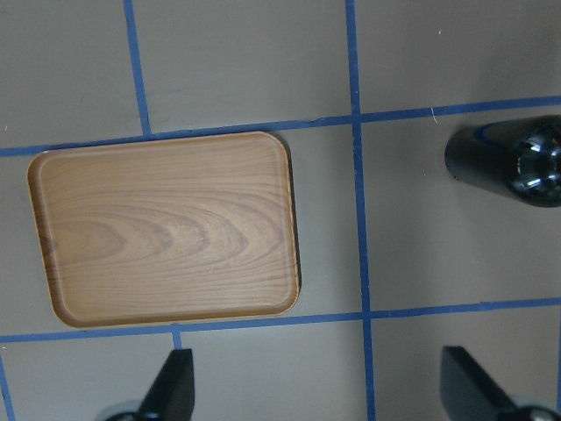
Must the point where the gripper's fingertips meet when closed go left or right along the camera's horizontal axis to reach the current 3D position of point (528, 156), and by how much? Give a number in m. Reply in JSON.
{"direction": "right", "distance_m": 0.175}

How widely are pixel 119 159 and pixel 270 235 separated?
200 millimetres

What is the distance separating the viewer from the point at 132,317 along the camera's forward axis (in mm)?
516

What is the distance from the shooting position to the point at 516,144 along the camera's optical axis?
0.32m

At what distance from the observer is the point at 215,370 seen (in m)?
0.53

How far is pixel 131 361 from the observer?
1.734ft

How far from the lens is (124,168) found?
48.1 centimetres

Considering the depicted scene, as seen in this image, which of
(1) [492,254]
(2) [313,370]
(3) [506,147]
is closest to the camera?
(3) [506,147]

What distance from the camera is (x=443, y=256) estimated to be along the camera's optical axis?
0.49 m

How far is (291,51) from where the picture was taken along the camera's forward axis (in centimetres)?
45.2

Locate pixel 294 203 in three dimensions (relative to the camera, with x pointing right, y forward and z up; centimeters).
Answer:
(1.1, 48.1, 0.8)

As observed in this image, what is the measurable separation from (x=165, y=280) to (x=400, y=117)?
343 mm

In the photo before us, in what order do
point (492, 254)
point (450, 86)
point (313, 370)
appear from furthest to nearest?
point (313, 370), point (492, 254), point (450, 86)

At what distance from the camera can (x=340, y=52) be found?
0.45m

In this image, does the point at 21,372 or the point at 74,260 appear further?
the point at 21,372

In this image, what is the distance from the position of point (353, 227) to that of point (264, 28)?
249mm

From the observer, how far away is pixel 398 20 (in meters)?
0.44

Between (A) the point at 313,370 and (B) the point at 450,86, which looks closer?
(B) the point at 450,86

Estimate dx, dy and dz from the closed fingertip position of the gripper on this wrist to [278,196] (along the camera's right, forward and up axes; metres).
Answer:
(-0.019, 0.319, 0.074)

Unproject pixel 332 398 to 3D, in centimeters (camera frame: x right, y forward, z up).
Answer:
(6.3, 52.9, -24.7)

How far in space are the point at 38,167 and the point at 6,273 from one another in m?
0.15

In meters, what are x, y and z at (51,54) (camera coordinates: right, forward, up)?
(-0.266, 0.461, 0.177)

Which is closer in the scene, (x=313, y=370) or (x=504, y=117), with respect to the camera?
(x=504, y=117)

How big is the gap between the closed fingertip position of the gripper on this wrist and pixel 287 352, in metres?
0.38

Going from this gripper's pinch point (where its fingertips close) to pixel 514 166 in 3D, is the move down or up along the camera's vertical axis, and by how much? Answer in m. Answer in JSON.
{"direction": "up", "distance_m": 0.093}

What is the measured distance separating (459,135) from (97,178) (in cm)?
41.9

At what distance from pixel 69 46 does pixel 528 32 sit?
0.51m
